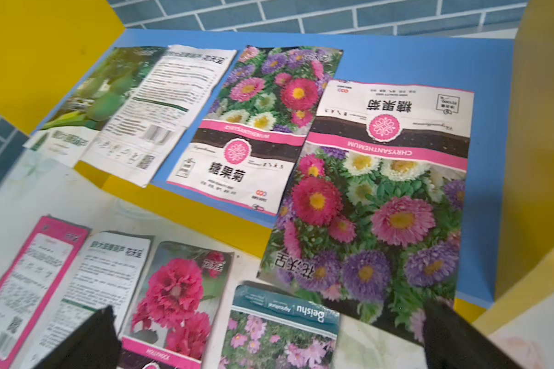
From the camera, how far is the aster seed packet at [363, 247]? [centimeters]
About 19.9 cm.

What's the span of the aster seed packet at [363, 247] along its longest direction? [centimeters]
About 17.8 cm.

